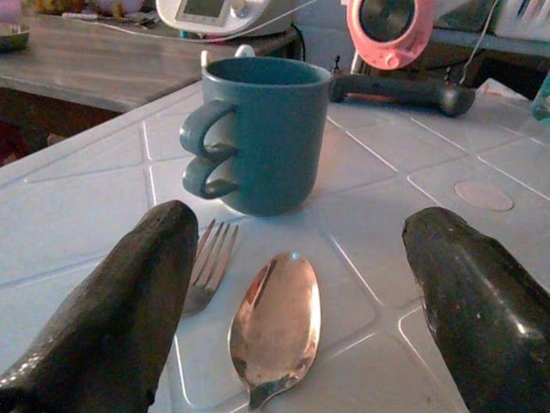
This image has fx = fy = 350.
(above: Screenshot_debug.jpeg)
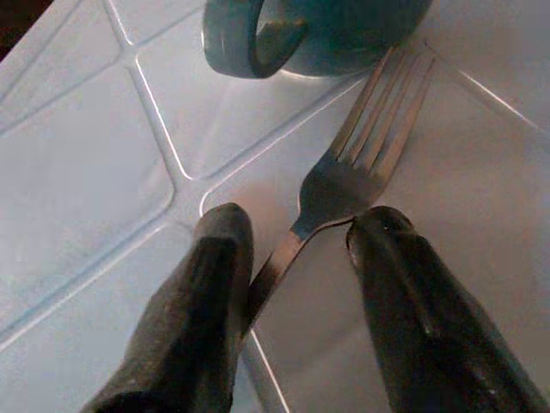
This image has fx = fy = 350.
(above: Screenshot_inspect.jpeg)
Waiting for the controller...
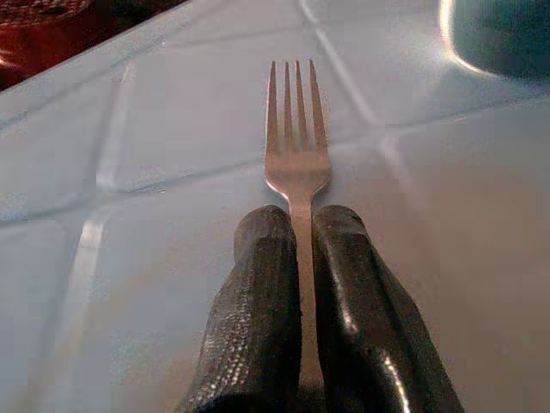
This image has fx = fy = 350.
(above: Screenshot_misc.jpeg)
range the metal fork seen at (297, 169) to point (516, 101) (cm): 10.0
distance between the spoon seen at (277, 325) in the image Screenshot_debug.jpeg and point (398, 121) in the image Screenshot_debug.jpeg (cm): 33.5
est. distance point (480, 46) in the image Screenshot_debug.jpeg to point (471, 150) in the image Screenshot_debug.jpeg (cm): 26.8
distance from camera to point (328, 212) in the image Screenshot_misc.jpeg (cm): 9.3
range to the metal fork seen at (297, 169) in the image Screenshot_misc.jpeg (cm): 12.4
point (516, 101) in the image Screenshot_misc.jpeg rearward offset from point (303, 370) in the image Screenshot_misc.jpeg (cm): 6.6
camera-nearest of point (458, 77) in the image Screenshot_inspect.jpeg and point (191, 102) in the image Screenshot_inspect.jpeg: point (458, 77) in the image Screenshot_inspect.jpeg
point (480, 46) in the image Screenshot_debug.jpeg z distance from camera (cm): 52.8
